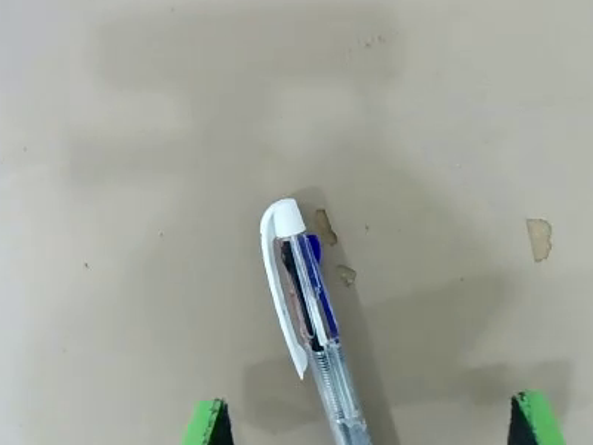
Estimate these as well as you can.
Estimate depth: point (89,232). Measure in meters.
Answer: 0.149 m
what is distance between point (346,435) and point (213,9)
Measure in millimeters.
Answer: 123 mm
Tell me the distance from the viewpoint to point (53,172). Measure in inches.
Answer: 5.8 in
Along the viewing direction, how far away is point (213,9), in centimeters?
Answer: 13.1 cm
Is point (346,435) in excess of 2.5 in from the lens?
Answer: Yes
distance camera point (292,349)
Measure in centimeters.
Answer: 14.4 cm
